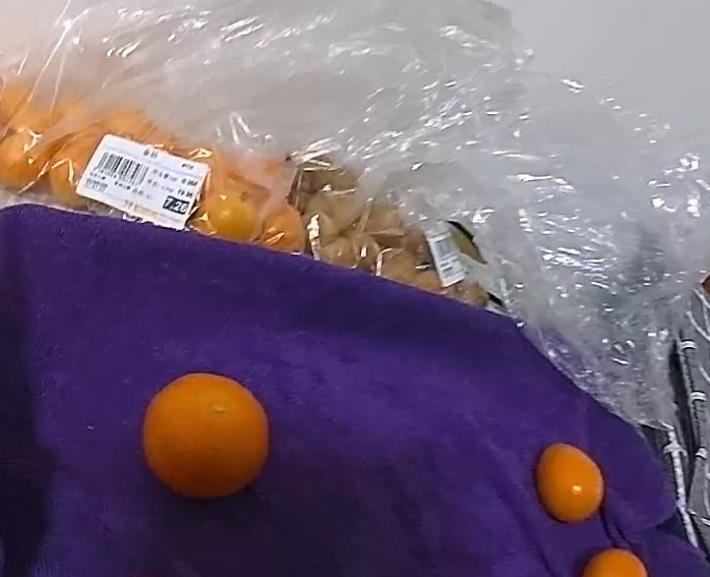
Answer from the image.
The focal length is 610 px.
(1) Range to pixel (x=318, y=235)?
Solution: Roughly 335 mm from the viewpoint.
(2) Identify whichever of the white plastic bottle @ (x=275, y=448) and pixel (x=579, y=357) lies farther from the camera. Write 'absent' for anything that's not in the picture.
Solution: absent
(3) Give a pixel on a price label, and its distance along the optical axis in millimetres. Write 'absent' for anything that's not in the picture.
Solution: (x=148, y=180), 287 mm
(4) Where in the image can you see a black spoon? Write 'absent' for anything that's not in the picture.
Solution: absent
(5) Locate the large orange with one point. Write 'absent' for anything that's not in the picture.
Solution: (x=207, y=435)
